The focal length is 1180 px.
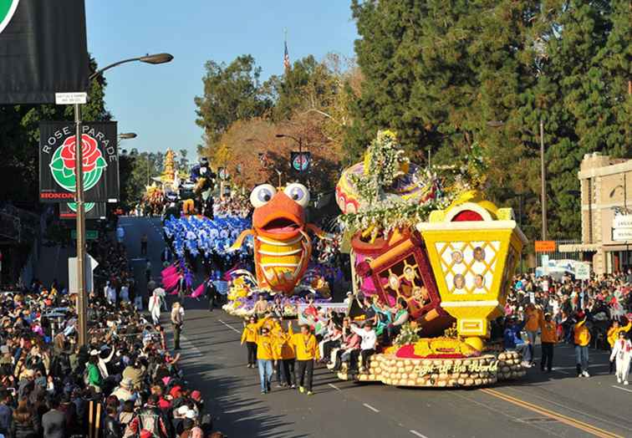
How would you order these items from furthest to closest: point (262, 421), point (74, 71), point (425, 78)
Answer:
point (425, 78)
point (262, 421)
point (74, 71)

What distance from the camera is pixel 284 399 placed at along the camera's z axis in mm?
22172

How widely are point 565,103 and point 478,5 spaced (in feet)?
43.6

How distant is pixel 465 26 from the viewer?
68188 millimetres

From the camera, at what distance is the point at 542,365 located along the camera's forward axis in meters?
26.2

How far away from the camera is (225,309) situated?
41875mm

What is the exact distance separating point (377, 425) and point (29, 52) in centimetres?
971

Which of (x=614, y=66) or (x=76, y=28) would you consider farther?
(x=614, y=66)

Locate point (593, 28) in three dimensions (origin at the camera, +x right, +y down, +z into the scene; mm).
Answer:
(14411, -9860, 61344)

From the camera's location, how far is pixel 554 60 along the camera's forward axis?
201ft

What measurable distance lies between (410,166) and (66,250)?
36478mm

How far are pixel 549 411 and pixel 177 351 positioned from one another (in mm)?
13022

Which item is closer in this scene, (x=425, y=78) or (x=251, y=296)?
(x=251, y=296)

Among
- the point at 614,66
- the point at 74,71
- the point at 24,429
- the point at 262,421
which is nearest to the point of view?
the point at 74,71

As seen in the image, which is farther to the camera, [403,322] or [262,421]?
[403,322]

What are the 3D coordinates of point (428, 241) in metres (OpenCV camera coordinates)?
(2.25, 0.46, 23.67)

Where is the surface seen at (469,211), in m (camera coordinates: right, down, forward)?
(3.05, -0.16, 23.53)

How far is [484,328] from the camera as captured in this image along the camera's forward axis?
23453 millimetres

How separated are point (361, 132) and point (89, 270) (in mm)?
58052

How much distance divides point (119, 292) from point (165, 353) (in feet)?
69.5

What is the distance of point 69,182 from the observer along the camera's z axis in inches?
798

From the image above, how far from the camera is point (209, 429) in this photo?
15602mm

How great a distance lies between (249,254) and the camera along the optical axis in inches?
1927
